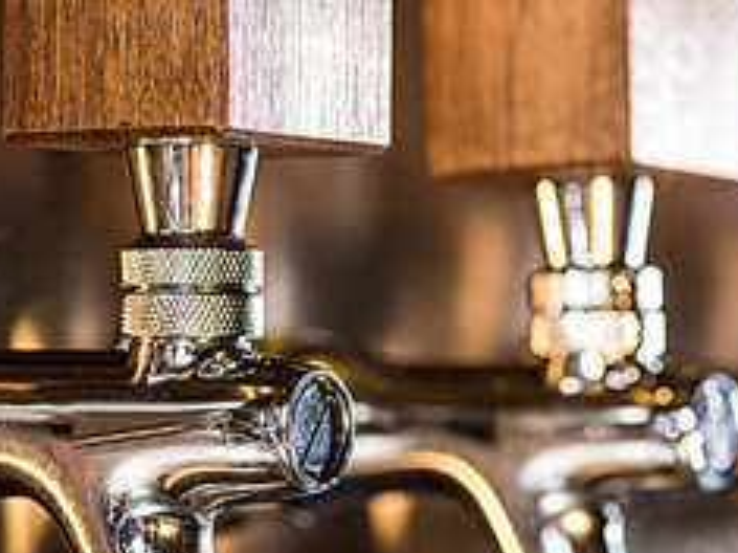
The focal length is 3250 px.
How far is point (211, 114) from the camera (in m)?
0.509
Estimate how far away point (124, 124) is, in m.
0.515
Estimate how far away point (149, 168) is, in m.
0.526
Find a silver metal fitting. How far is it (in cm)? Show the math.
Position in the image: (193, 243)
Opposite edges: (189, 139), (193, 340)
Size in pixels = sqrt((193 - 189)^2 + (340 - 139)^2) = 201 px
True size ≈ 3.2 cm
Distance = focal length * true size / size in pixels = 3250 * 3.2 / 201 = 51.7 cm
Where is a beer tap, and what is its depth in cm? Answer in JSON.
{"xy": [573, 501], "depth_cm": 59.6}
